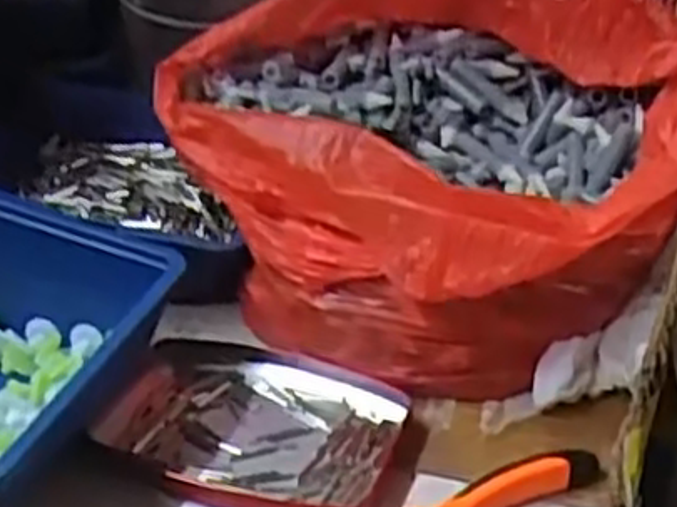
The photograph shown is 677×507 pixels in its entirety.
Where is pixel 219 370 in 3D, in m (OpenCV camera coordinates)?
(-0.053, 0.053, 0.502)

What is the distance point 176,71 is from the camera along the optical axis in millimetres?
546

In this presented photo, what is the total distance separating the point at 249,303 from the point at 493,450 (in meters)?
0.136

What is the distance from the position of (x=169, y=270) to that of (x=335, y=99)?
13.5 cm

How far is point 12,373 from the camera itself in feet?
1.617

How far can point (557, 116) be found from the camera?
552mm

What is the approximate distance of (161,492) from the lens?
0.448 metres

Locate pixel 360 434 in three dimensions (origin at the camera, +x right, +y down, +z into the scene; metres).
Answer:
(0.009, 0.078, 0.472)

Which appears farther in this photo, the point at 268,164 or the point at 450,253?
the point at 268,164

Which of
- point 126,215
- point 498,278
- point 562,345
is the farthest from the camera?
point 126,215

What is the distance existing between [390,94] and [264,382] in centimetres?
16.6

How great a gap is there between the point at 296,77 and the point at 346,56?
0.129 feet

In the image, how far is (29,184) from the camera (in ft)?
1.893

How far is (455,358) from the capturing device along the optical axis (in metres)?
0.474

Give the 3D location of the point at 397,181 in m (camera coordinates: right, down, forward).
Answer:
(0.024, -0.029, 0.442)

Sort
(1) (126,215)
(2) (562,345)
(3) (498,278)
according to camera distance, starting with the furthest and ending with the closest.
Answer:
(1) (126,215) > (2) (562,345) > (3) (498,278)

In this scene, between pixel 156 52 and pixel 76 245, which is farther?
pixel 156 52

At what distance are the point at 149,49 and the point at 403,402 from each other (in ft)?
0.778

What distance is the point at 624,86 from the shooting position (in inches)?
20.82

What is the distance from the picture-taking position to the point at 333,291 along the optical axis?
0.473 m

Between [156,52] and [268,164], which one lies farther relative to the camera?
[156,52]

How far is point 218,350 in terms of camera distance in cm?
50.5

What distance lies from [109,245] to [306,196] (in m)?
0.090
